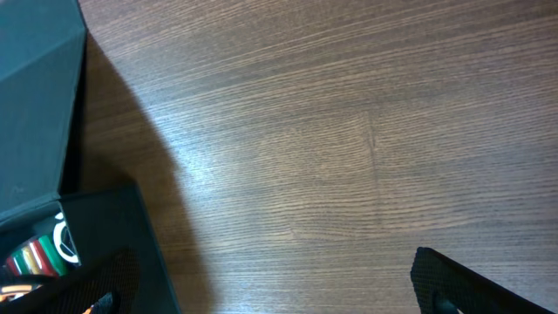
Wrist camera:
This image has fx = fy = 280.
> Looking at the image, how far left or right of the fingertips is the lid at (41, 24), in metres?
Left 0.254 metres
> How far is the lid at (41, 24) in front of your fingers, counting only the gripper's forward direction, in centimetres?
25.8 centimetres
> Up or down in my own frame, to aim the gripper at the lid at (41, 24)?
Up
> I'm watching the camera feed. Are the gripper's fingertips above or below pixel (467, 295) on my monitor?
Above
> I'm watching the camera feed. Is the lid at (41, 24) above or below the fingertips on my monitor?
Above
